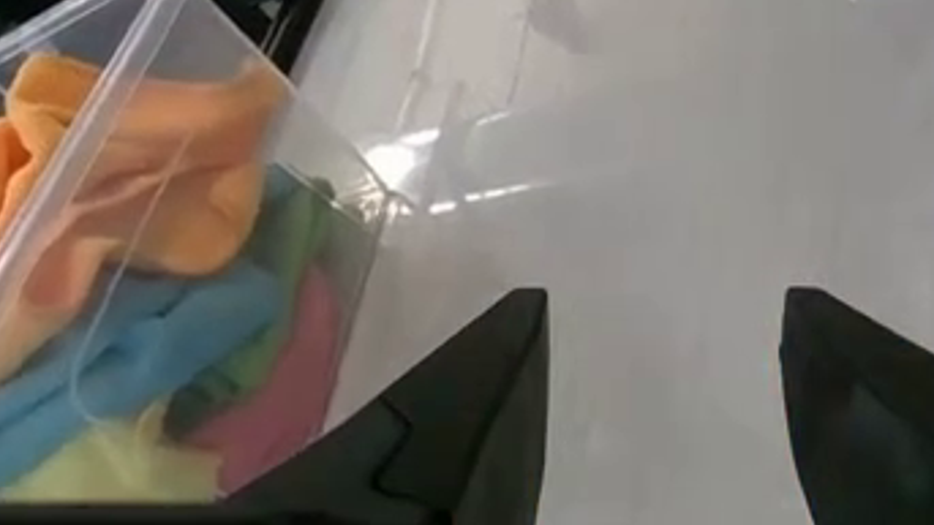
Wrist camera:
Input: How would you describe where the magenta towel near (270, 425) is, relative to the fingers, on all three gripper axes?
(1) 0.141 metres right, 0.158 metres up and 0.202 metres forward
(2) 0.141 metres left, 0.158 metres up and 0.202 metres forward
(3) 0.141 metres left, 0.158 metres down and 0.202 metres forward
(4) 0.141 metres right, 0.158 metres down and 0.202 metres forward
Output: 3
